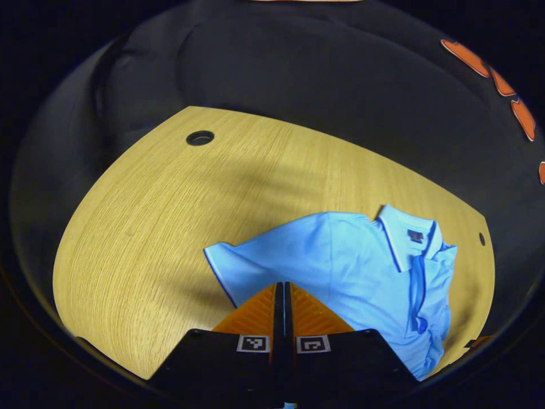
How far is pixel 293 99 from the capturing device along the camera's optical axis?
0.32m

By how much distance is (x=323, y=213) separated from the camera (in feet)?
0.82

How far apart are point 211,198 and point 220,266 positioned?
11.2 centimetres

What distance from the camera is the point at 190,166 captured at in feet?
0.93

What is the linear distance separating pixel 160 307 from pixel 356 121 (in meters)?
0.47

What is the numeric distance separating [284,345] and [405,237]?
27.5cm

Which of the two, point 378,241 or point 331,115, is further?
point 331,115

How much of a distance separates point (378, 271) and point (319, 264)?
0.09 metres

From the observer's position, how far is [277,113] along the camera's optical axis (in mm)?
361

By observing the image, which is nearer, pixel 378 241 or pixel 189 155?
pixel 378 241

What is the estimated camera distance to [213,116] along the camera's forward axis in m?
0.39

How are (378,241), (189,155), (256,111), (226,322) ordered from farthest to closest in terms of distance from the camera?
1. (256,111)
2. (189,155)
3. (378,241)
4. (226,322)

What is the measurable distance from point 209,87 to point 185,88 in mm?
83

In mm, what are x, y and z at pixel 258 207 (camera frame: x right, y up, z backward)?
(-20, -5, -251)

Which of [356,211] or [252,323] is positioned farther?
[356,211]

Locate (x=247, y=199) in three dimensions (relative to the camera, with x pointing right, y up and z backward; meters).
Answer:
(-0.036, 0.009, -0.258)

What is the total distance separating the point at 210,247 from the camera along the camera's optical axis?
0.20 m

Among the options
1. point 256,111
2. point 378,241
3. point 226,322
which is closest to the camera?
point 226,322

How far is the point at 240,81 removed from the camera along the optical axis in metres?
0.31

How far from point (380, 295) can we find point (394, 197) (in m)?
0.21

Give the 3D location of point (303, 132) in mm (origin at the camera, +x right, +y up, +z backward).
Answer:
(68, 187, -379)

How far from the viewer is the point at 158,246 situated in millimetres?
197

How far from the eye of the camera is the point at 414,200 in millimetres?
296
